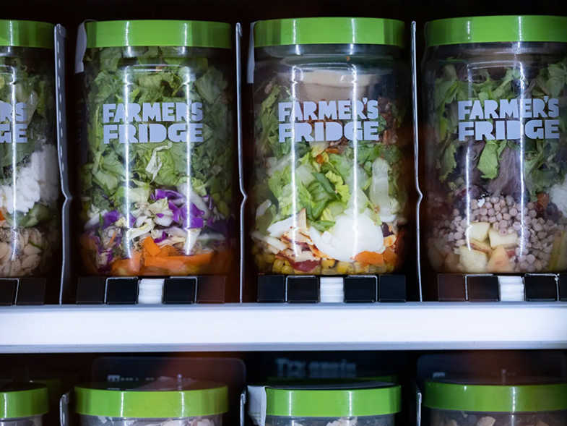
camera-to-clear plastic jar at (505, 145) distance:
87.1cm.
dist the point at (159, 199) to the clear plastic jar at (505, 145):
23.1cm.
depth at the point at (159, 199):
88.2cm.
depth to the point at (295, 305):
84.5cm.
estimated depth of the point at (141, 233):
88.2cm.
